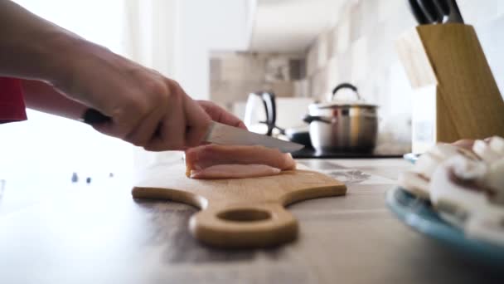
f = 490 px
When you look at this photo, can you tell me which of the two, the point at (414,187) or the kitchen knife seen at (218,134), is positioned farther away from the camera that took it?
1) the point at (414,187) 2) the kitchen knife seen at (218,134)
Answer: 2
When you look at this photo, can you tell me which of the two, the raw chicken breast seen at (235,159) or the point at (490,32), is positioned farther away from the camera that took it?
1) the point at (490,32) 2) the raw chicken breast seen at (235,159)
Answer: 1
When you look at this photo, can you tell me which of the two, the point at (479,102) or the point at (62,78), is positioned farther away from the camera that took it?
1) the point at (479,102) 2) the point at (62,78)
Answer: 1
